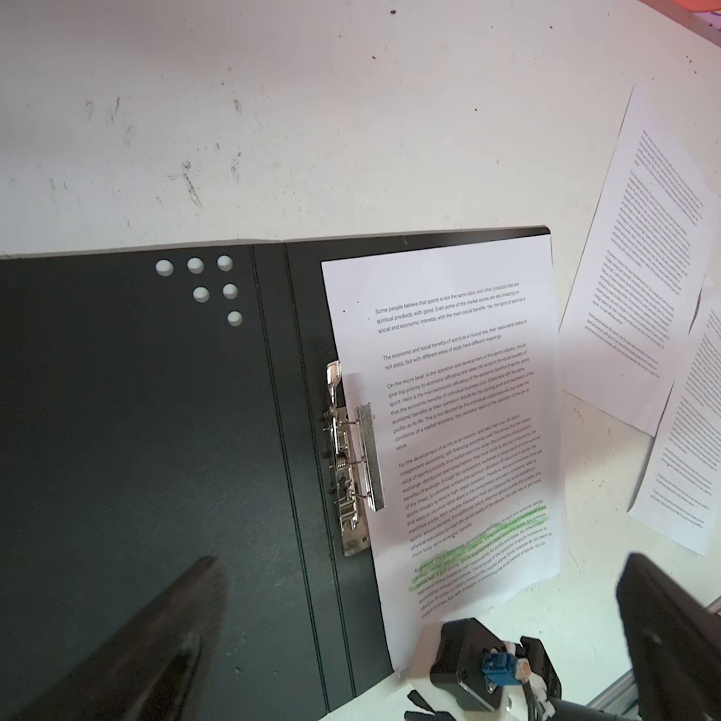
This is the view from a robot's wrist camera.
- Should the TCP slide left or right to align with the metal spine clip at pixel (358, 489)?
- left
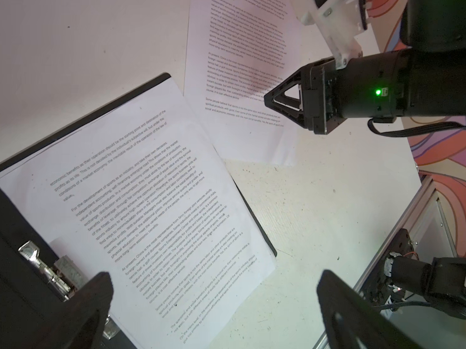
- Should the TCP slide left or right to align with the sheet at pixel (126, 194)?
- left
